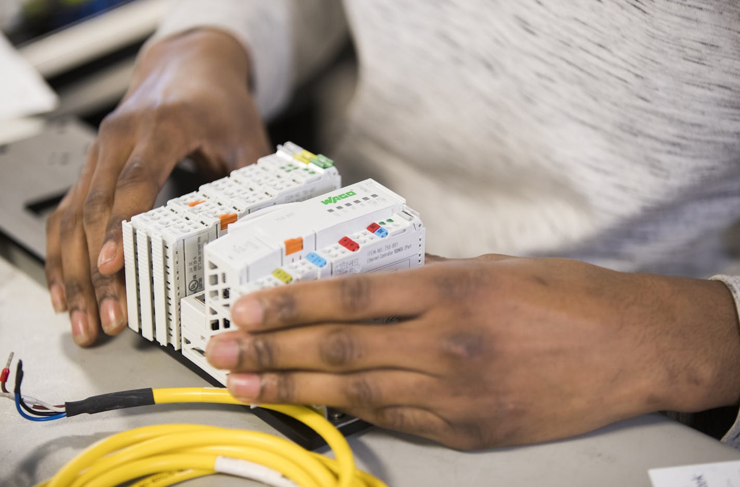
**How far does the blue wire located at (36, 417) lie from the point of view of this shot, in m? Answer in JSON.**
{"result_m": 0.405}

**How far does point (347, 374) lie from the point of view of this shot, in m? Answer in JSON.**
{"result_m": 0.376}

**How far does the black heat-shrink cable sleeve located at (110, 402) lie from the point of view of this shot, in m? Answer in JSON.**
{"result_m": 0.405}

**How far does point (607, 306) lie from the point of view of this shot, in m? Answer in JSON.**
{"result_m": 0.394}

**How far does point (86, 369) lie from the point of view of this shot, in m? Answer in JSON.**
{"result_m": 0.438}

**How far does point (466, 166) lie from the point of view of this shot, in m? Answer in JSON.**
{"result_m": 0.574}

